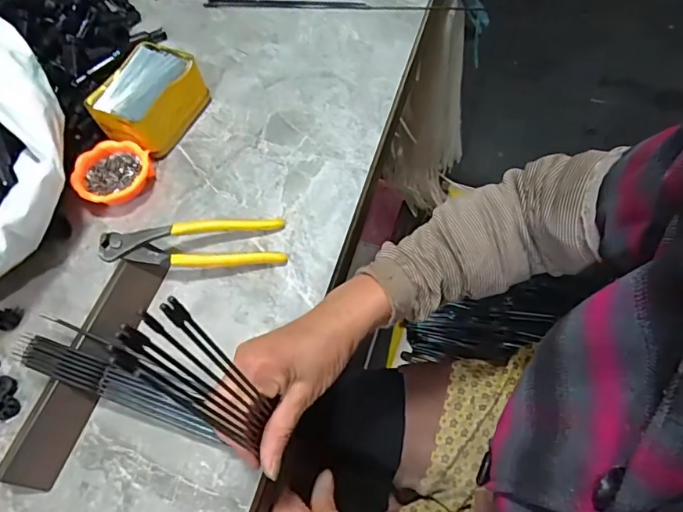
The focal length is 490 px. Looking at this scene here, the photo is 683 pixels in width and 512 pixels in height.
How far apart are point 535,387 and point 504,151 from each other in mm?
1394

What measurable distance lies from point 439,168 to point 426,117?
199mm

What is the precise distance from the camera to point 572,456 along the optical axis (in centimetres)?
27.0

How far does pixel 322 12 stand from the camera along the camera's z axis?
670mm

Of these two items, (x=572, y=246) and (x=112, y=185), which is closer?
(x=572, y=246)

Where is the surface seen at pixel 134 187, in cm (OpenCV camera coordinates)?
(-21.7, -7.2, 52.0)

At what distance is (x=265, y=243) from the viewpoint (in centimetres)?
49.4

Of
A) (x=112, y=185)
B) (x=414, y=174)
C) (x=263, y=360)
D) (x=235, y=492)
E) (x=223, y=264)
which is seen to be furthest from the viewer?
(x=414, y=174)

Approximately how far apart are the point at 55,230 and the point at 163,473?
0.271 meters

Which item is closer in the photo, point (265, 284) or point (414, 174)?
point (265, 284)

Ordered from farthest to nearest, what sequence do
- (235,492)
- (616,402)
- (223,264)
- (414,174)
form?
1. (414,174)
2. (223,264)
3. (235,492)
4. (616,402)

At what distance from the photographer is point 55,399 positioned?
415 millimetres

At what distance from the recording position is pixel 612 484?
240 mm

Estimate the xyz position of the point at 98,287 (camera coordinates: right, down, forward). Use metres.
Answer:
(-0.235, 0.030, 0.484)

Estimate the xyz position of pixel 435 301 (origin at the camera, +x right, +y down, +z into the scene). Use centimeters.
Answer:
(8.0, 3.8, 41.4)

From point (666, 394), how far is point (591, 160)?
0.708ft

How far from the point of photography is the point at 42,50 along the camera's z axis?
59.4 cm

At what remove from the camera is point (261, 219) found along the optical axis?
500 mm

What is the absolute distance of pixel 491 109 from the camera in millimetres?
1514

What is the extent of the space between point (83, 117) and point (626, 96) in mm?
1723

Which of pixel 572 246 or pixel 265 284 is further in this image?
pixel 265 284

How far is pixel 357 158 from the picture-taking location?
1.767 feet

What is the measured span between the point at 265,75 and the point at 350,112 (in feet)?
0.412
